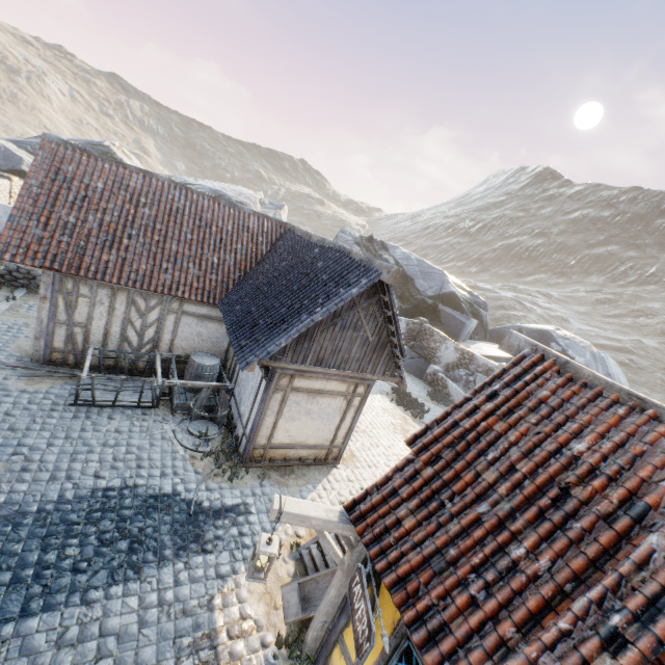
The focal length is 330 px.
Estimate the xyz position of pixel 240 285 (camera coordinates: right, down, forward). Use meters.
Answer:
(-3.06, -1.58, 11.08)

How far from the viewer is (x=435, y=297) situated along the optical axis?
25.0 metres

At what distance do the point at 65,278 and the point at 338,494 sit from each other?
9.37 metres

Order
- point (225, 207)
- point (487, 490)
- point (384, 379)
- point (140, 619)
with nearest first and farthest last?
point (487, 490) < point (140, 619) < point (384, 379) < point (225, 207)

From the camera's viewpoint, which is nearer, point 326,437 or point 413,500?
point 413,500

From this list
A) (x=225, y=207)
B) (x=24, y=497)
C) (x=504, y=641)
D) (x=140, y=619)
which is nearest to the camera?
(x=504, y=641)

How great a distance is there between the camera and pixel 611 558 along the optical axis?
3.26 metres

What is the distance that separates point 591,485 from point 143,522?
24.3 feet

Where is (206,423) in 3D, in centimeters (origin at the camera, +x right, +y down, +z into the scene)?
(-371, 267, 977)

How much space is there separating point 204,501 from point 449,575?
223 inches

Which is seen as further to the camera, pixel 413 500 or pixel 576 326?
pixel 576 326

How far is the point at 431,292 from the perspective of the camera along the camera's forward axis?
25.1 meters

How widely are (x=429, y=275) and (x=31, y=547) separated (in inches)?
1018

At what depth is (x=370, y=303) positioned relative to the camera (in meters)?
8.35

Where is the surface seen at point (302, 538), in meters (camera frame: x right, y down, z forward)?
(-0.66, 4.58, 7.39)

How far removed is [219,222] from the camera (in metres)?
11.9

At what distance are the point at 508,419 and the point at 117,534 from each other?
23.0 feet

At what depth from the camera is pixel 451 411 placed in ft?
16.4

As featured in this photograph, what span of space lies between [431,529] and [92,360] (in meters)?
10.5

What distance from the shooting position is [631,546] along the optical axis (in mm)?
3232

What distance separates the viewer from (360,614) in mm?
3930

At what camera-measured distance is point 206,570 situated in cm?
606

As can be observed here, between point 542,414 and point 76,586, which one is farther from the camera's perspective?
point 76,586
